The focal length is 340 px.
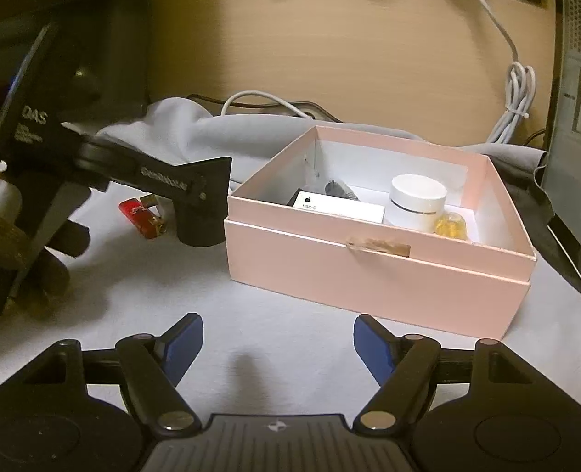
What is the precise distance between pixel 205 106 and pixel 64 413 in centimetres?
54.9

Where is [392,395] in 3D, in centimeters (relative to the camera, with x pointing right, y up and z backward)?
(2.2, -3.4, -6.4)

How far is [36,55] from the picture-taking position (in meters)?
0.124

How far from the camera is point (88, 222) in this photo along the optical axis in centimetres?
31.2

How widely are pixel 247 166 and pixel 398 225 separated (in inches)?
8.32

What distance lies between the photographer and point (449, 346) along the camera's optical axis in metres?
0.189

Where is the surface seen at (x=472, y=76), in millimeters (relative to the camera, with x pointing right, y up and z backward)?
(262, 225, -394)

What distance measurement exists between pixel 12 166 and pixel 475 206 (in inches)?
16.23

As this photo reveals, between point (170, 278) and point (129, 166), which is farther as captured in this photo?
point (170, 278)

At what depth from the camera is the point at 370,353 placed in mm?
111

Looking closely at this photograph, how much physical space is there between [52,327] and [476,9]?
0.594 m

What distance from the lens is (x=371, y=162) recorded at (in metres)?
0.363

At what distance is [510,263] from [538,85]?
384 mm

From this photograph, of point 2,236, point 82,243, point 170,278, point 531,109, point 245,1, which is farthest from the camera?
point 245,1

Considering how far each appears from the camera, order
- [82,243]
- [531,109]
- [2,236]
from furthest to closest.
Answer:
[531,109], [82,243], [2,236]

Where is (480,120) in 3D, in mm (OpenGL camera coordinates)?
(278, 168, -419)

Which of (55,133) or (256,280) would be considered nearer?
(55,133)

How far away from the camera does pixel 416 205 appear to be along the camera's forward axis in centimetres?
28.7

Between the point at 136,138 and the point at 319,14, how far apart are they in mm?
322

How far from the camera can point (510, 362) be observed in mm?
71

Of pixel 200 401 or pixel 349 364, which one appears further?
pixel 349 364

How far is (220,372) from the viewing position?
17.4 centimetres

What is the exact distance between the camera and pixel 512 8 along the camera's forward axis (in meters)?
0.321
